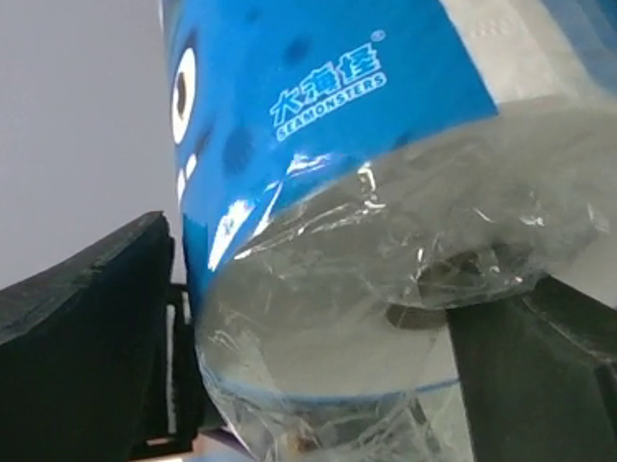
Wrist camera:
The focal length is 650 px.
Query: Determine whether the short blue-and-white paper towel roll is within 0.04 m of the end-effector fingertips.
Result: Nope
